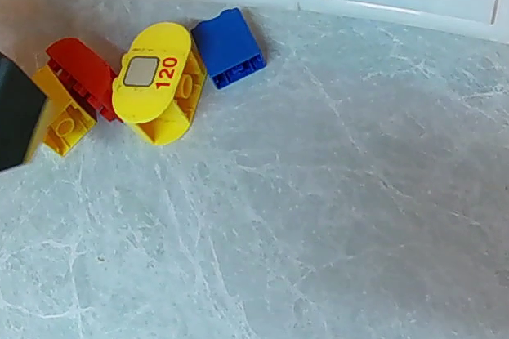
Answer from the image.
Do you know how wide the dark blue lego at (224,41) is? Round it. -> 3 cm
